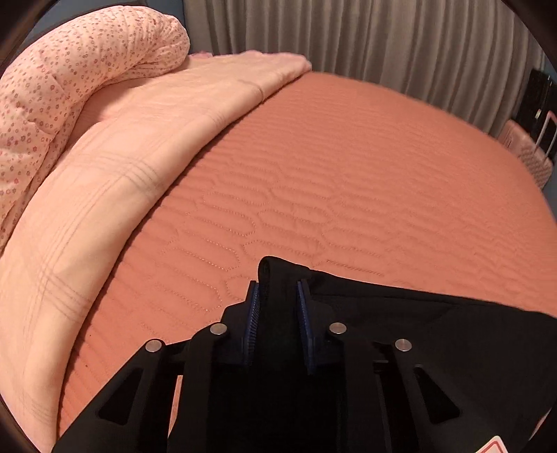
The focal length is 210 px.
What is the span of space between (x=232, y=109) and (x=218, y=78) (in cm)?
15.9

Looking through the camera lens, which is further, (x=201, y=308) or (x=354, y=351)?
(x=201, y=308)

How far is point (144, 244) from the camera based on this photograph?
161 mm

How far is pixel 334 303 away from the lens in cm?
13.5

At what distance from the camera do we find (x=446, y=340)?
0.113 metres

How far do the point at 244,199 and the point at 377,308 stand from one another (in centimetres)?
14.4

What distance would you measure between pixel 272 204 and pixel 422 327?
6.36 inches

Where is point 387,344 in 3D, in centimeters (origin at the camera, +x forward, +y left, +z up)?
(6.8, -4.1, -4.3)

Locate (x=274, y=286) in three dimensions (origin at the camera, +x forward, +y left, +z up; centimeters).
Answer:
(13.4, 0.4, -3.3)

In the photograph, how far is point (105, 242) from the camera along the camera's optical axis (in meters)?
0.138

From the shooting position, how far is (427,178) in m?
0.237

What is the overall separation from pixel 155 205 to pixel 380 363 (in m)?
0.217

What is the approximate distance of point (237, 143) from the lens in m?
0.257

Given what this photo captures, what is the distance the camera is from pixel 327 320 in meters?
0.086

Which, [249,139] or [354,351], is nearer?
[354,351]

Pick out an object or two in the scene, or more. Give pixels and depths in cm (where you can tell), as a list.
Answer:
- pale pink blanket [104, 192]: 15.6 cm
- floral-print quilt [70, 77]
- pants [400, 314]: 12.9 cm

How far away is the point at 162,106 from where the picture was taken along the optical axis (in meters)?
0.263
